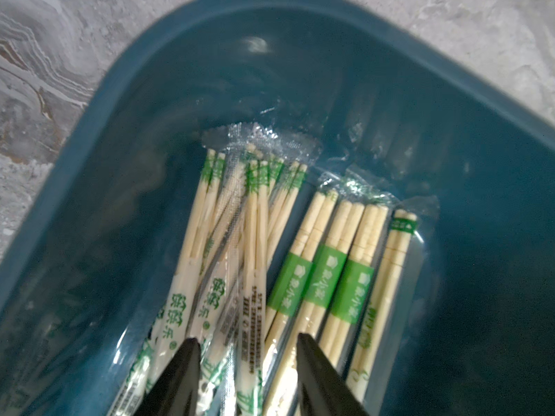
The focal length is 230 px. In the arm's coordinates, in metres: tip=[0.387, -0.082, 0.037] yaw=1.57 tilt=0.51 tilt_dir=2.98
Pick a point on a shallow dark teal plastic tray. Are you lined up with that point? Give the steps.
Shallow dark teal plastic tray: pixel (309, 67)
Going straight down, the gripper lands at: (245, 333)
Error right in the image ≈ 0.017 m
Error up in the image ≈ 0.092 m
Image right, in the arm's axes = (cos(yaw), sin(yaw)) = (cos(1.57), sin(1.57)) = (0.001, 1.000)
Image up, in the arm's axes = (-sin(yaw), cos(yaw)) = (-1.000, 0.001)
Move = error right × image right + error up × image up = 0.017 × (0.001, 1.000) + 0.092 × (-1.000, 0.001) = (-0.092, 0.017) m
Target = tip + move = (0.387, -0.082) + (-0.092, 0.017) = (0.295, -0.065) m
Distance to move = √((-0.092)² + 0.017²) = 0.094 m
Lined up (within 0.02 m)? 0.094 ≥ 0.02, so no
